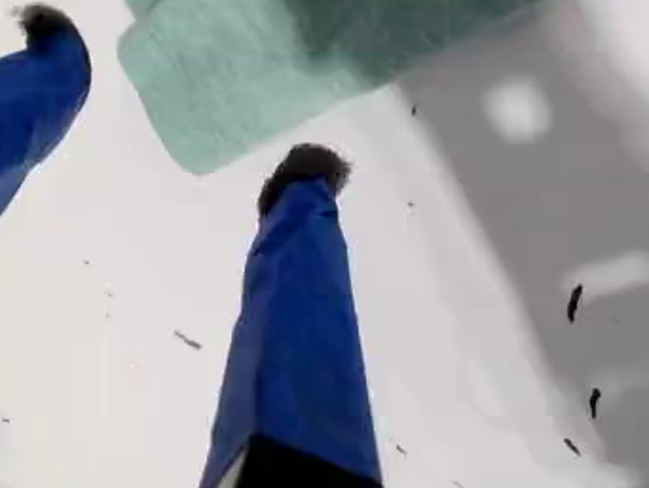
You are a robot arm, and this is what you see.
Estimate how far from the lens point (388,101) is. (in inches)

8.8 inches.

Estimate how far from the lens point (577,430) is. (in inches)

9.6 inches.

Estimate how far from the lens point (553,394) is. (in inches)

9.5 inches.

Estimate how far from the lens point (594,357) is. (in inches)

9.1 inches.

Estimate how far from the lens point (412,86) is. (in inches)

8.6 inches.

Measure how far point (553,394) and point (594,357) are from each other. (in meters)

0.016 meters.

